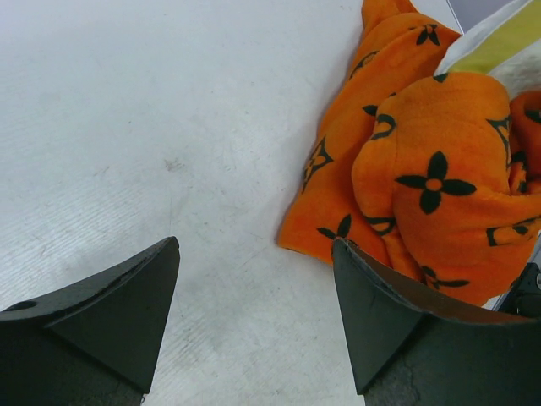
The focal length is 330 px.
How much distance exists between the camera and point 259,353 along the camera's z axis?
34.1 cm

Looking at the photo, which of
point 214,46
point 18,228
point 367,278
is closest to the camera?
point 367,278

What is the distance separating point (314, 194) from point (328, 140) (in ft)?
0.221

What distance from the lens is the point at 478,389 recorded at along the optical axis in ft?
0.169

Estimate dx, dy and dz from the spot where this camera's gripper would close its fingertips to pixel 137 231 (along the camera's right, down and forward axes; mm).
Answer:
(-118, 6, 153)

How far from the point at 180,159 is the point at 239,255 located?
0.116m

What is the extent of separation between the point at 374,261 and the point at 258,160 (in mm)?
279

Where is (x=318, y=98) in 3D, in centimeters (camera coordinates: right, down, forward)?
(6.3, -14.1, 43.0)

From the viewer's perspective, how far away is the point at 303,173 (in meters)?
0.400

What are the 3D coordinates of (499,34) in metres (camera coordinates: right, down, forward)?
(0.218, -0.164, 0.310)

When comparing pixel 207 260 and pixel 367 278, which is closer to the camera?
pixel 367 278

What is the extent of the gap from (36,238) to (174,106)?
0.571 feet

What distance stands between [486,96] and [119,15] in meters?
0.360

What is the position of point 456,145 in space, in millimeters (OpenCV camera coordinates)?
(165, -54, 289)

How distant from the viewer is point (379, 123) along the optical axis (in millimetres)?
337

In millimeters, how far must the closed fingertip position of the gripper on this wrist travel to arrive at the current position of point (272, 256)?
219

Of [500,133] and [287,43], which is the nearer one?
[500,133]

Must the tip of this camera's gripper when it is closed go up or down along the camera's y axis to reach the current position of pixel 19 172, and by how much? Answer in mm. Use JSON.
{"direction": "up", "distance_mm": 45}

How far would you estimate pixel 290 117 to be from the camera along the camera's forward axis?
0.404m

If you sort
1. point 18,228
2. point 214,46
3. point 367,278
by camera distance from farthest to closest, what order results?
point 214,46 > point 18,228 > point 367,278

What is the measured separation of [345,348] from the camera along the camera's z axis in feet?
1.287

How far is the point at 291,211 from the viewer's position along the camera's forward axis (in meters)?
0.371

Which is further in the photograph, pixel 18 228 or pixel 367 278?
pixel 18 228

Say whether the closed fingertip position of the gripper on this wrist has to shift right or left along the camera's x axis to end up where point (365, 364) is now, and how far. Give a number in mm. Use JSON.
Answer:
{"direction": "right", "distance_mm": 34}

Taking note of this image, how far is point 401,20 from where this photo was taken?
0.436 metres

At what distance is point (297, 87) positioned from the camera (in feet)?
1.366

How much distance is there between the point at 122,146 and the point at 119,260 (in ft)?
0.348
